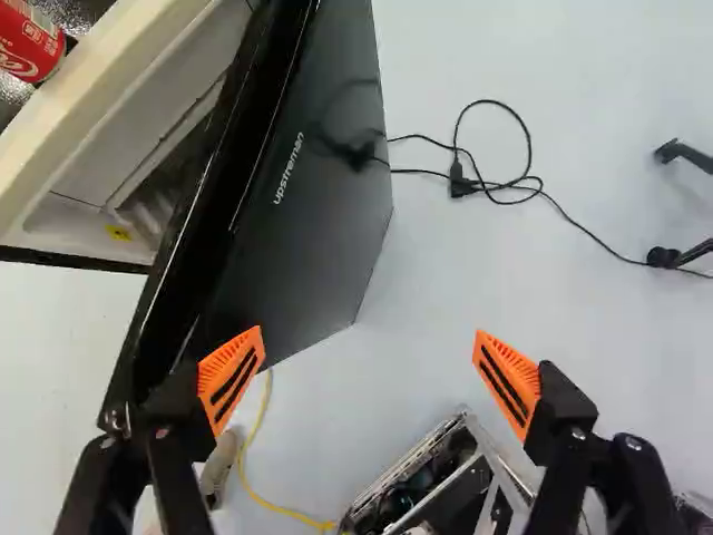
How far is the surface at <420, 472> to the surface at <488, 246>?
About 764 mm.
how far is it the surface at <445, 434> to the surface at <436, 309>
About 396 mm.
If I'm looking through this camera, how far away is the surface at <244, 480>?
About 956 mm.
